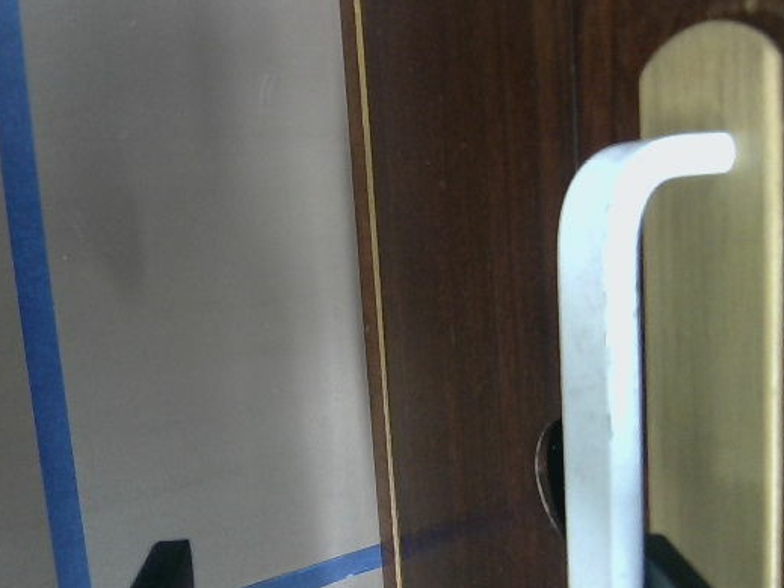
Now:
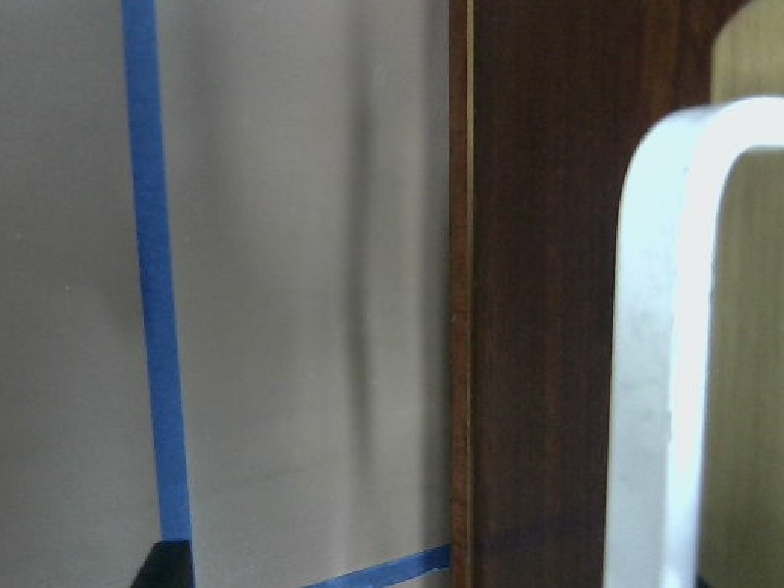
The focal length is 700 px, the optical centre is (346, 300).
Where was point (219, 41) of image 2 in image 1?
[92, 60]
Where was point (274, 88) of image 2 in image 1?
[153, 104]
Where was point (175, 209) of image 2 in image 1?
[53, 229]
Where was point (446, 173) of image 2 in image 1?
[344, 180]
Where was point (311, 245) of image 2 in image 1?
[202, 259]
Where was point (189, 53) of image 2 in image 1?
[60, 73]
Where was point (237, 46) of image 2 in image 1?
[112, 63]
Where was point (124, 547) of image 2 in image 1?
[15, 567]
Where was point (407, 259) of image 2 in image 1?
[306, 269]
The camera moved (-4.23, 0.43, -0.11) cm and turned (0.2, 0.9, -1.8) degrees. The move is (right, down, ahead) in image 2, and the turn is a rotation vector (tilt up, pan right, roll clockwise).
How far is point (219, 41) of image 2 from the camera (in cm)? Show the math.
Match in image 1: (92, 60)
Lens distortion: small
Without the rotation = (92, 60) rotated by (-0.2, -0.9, 1.8) degrees = (87, 53)
Parallax in x = 87 - 219 = -132 px
Pixels from centre = 87 - 346 = -259 px
Depth = (focal length * move right - pixels from centre * move ahead) / parallax = (700 * (-4.23) - (-259) * (-0.11)) / (-132) = (-2961 - 28.49) / (-132) = -2989.49 / (-132) = 22.6 cm
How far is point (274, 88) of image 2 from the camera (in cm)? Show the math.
Match in image 1: (153, 104)
Lens distortion: small
Without the rotation = (153, 104) rotated by (-0.2, -0.9, 1.8) degrees = (148, 100)
Parallax in x = 148 - 274 = -126 px
Pixels from centre = 148 - 346 = -198 px
Depth = (focal length * move right - pixels from centre * move ahead) / parallax = (700 * (-4.23) - (-198) * (-0.11)) / (-126) = (-2961 - 21.78) / (-126) = -2982.78 / (-126) = 23.7 cm
